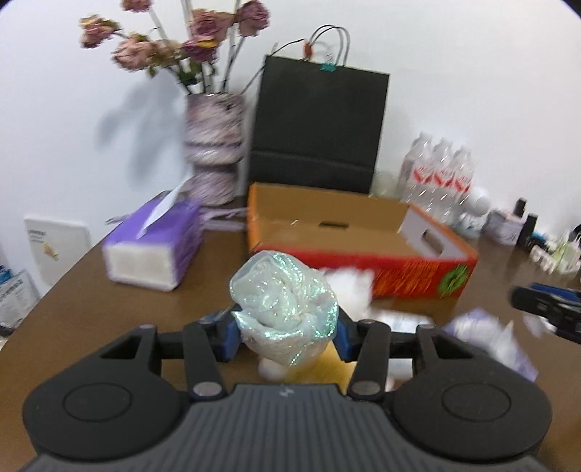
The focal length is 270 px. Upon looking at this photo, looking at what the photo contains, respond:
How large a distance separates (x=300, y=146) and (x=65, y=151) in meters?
0.767

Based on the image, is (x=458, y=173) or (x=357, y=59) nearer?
(x=357, y=59)

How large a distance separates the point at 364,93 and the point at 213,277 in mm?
433

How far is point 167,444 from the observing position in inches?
1.49

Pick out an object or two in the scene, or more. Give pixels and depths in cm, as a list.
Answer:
- iridescent pouch [287,309]: 12.3 cm
- white card [55,247]: 78.6 cm

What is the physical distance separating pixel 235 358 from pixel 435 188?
23.56 inches

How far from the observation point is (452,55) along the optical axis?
0.471 metres

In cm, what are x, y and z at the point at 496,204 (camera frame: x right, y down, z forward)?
(64.8, -12.1, 65.4)

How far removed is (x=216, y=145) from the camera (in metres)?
0.506

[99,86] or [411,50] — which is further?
[99,86]

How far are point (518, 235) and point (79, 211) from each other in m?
1.424

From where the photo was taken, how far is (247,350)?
0.256 metres

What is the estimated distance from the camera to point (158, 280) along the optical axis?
31.2 cm

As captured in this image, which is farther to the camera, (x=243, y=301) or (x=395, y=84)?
(x=395, y=84)

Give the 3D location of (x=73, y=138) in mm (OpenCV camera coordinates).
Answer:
(-674, -331, 604)

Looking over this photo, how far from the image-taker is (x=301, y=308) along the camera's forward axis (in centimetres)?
12.4

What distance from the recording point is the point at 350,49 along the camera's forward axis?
501mm

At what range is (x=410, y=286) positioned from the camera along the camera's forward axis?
1.105ft
